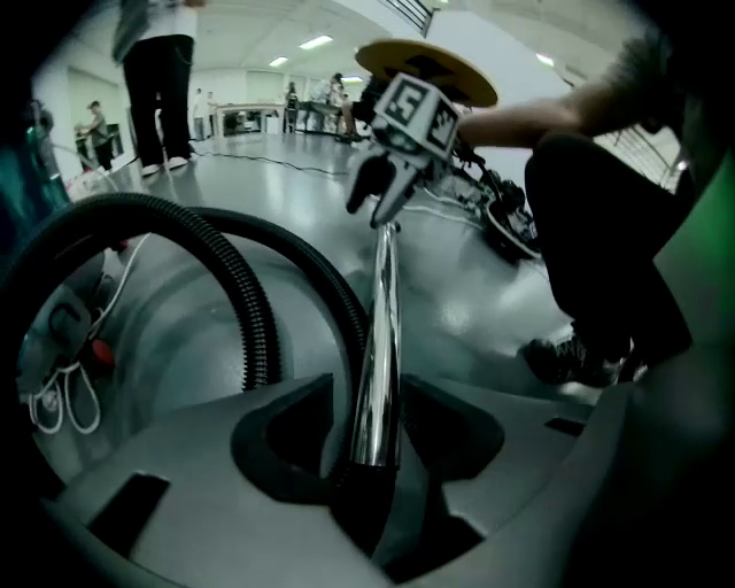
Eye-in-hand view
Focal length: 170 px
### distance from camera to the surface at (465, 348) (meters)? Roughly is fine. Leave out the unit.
0.27

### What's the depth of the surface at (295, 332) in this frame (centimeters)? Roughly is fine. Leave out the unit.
22

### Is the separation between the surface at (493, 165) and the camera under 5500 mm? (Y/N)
Y

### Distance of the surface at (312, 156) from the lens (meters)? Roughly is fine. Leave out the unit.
0.93

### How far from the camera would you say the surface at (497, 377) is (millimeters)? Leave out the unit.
240

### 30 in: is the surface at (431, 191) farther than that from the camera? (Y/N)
Y

